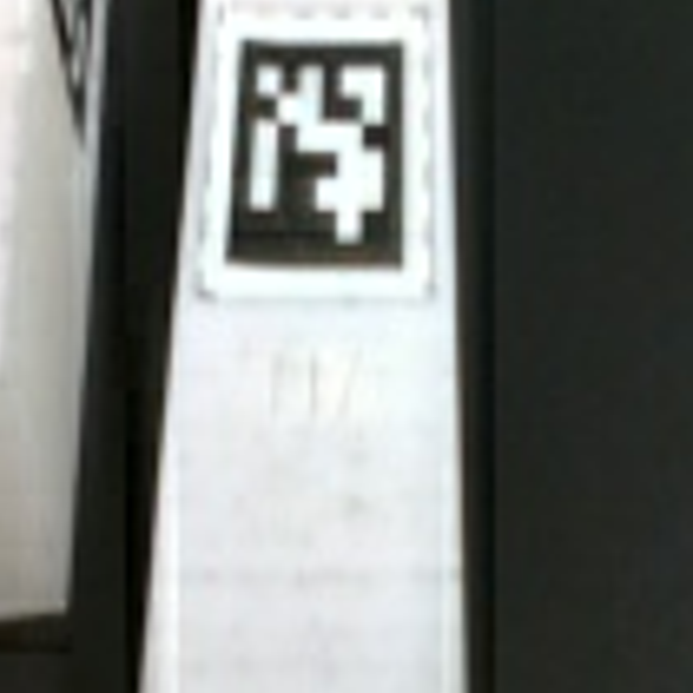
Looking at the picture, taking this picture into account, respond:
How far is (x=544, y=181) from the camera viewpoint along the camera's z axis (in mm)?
157

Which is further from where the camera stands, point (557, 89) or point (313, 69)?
point (557, 89)

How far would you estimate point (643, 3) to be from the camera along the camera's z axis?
0.169 m

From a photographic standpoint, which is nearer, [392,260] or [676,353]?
[392,260]

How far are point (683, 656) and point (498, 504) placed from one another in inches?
1.00

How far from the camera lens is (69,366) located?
140 millimetres

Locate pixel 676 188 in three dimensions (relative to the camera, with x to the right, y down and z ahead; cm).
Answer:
(4.9, -1.3, 15.6)

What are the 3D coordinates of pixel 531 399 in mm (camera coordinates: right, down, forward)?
(26, 4, 144)

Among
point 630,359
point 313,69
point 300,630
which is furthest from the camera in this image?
point 630,359

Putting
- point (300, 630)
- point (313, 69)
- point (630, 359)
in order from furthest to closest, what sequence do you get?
point (630, 359) → point (313, 69) → point (300, 630)

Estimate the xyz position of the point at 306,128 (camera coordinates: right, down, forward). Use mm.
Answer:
(-5, -14, 121)

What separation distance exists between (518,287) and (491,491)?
0.067 ft

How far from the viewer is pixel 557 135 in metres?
0.160

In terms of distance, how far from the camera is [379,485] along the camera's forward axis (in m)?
0.104

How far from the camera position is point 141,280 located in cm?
15.3

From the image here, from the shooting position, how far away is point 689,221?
0.504 feet

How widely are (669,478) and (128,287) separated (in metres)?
0.078

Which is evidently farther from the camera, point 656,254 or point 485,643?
point 656,254

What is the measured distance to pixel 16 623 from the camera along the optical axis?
0.441ft

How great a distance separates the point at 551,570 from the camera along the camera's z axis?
5.29 inches

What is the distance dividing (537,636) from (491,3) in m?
0.065

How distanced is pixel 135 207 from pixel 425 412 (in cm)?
6.7
